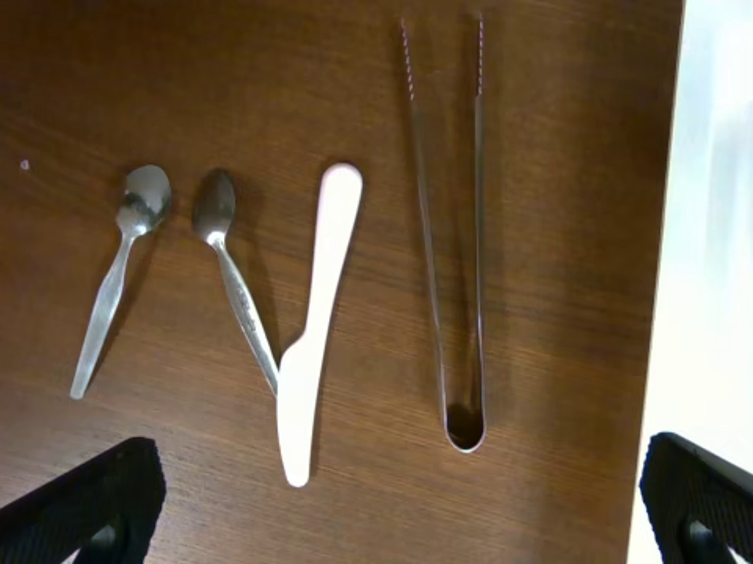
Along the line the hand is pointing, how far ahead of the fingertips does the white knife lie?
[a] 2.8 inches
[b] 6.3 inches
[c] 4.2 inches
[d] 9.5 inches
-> [b]
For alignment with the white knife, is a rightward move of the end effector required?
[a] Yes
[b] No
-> [b]
